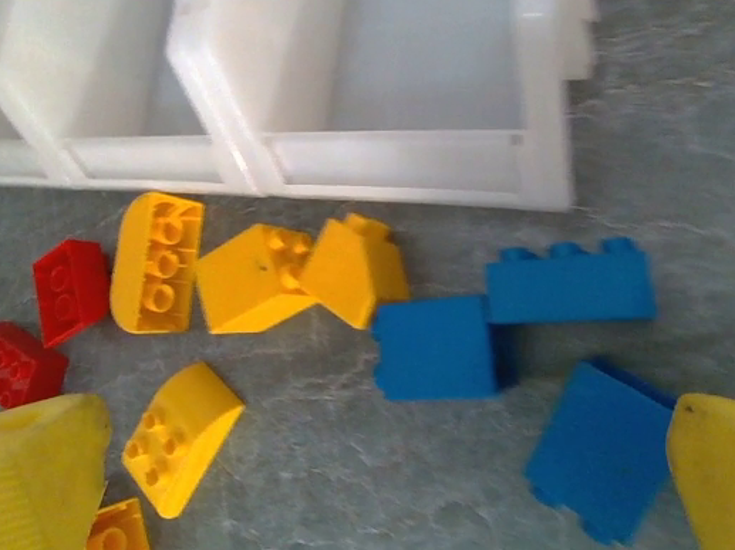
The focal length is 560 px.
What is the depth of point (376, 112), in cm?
24.0
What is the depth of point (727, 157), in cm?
18.0
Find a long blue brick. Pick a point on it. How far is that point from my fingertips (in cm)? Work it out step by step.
Where the fingertips would meet: at (390, 421), depth ≈ 9.3 cm
Long blue brick: at (567, 282), depth ≈ 16.5 cm
Ahead = object depth - fingertip depth = 16.5 - 9.3 = 7.2 cm
Right of the fingertips ≈ 5.3 cm
Down from the fingertips ≈ -1.5 cm
Total distance = sqrt(ahead^2 + right^2 + down^2) = sqrt(7.2^2 + 5.3^2 + (-1.5)^2) = 9.1 cm
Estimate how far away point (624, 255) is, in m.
0.160
